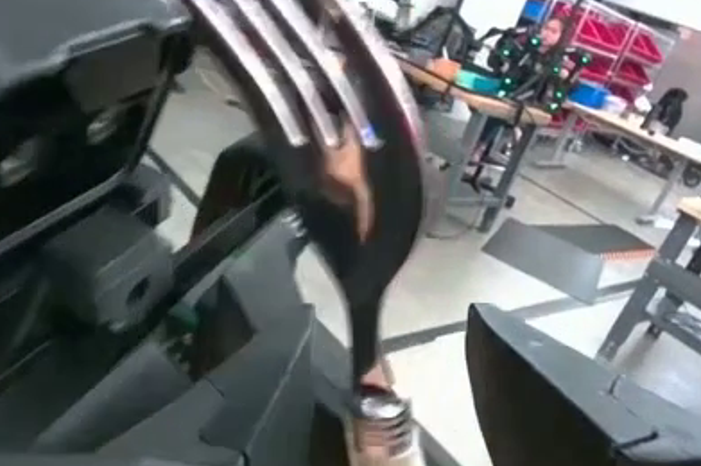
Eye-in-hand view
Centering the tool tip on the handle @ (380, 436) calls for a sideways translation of 0.5 centimetres to the left.
